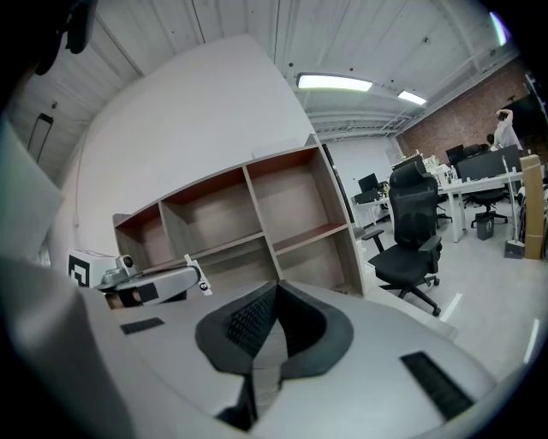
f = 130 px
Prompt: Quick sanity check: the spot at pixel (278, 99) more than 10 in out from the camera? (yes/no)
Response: Yes

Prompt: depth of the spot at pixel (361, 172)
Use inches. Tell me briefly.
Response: That's 129.8 in.

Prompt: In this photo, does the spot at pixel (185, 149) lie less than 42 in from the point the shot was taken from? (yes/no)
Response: Yes

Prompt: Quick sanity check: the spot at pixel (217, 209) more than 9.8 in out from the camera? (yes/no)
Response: Yes

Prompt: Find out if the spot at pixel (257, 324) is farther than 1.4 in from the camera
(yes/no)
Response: Yes

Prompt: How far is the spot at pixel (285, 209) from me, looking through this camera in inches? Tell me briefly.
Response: Close to 19.4 in.

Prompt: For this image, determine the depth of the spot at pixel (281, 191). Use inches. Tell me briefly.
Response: I'd estimate 19.5 in.

